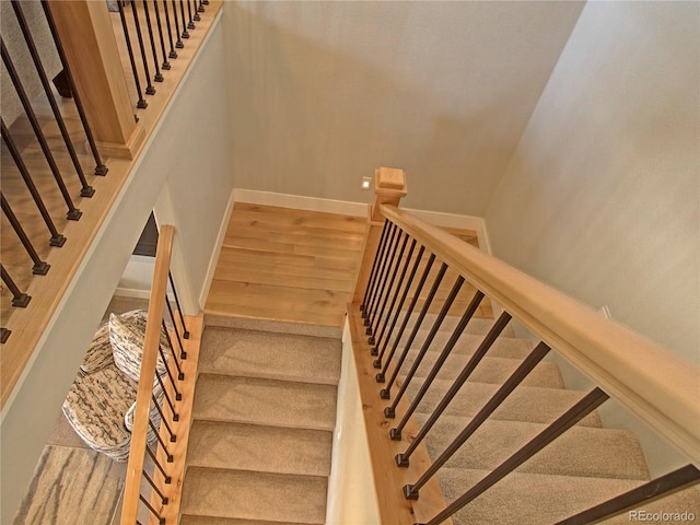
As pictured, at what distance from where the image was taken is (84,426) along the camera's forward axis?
2.93 m

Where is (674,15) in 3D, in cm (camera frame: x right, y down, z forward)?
(143, -109, 202)

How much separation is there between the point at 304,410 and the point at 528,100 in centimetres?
265

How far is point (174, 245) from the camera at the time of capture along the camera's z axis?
241 cm

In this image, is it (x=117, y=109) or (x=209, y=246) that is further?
(x=209, y=246)

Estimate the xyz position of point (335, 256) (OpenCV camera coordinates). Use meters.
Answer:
(-0.12, -0.05, 3.66)

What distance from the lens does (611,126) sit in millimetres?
2381

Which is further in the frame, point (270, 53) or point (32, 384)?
point (270, 53)

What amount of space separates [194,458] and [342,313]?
4.30 ft

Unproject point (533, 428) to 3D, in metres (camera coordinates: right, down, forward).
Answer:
(0.70, 0.63, 1.74)

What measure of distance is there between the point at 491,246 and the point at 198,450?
8.74 ft

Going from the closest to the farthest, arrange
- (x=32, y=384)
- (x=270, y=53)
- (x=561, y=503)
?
(x=32, y=384), (x=561, y=503), (x=270, y=53)

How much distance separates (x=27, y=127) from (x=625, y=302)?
2499 mm

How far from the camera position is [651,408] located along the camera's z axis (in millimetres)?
454

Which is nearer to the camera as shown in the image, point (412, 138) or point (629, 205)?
point (629, 205)

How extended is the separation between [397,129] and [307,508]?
2689 mm

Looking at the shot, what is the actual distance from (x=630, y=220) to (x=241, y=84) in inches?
101

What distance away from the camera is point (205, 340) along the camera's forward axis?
9.96 feet

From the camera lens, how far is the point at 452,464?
1540mm

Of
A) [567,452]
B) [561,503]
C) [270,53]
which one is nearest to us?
[561,503]

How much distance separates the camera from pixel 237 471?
9.61 ft

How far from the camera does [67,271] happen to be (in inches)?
46.6

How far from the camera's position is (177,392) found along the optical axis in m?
2.73
